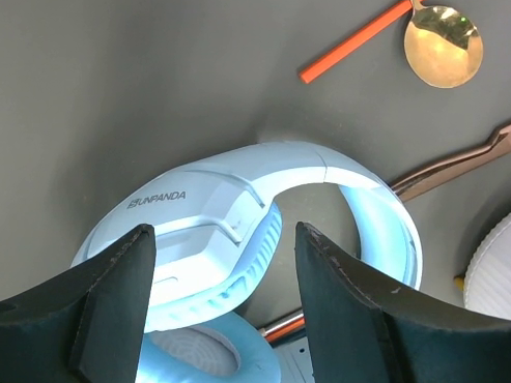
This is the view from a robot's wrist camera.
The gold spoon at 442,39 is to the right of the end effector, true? yes
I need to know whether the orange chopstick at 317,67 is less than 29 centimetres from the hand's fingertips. yes
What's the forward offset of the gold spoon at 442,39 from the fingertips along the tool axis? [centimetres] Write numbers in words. twelve centimetres
